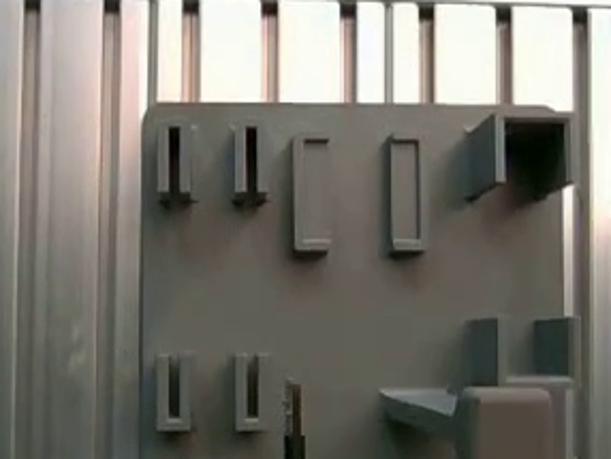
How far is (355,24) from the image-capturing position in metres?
0.44

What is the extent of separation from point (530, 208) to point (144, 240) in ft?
0.63

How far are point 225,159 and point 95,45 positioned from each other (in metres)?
0.09

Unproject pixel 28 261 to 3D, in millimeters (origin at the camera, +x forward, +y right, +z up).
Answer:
(408, -136, -16)

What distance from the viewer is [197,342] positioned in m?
0.41

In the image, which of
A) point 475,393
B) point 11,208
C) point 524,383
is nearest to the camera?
point 475,393

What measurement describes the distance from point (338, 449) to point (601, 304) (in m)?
0.15

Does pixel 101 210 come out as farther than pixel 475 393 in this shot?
Yes

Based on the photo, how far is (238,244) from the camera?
1.359 feet

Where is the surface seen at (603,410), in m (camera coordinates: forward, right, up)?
(0.427, 0.149, -0.091)

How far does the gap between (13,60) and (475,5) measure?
0.766 feet

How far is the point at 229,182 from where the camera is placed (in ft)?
1.37

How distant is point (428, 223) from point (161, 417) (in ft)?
0.53

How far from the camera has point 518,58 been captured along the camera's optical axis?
0.45 meters

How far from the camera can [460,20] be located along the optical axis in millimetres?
449

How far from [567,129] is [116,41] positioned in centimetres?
22.0

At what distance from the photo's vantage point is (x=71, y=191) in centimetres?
41.4

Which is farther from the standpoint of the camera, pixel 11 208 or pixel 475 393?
pixel 11 208

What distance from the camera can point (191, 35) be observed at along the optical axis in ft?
1.43

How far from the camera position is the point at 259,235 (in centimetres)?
41.6

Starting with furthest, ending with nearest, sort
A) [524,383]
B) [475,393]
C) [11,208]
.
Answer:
[11,208] → [524,383] → [475,393]

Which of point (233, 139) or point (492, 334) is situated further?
point (233, 139)

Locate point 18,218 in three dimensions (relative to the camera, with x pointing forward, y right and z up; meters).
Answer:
(0.410, -0.141, 0.005)
